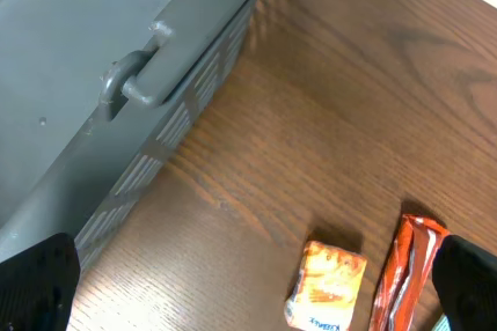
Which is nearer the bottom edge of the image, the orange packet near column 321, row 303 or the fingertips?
The orange packet near column 321, row 303
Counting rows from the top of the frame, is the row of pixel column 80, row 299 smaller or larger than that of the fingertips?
Larger
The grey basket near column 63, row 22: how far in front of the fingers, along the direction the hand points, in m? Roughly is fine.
~0.27 m
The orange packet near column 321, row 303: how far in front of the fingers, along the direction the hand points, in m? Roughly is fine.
~0.15 m
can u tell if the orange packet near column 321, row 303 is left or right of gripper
Right
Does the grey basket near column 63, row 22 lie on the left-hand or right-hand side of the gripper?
Left
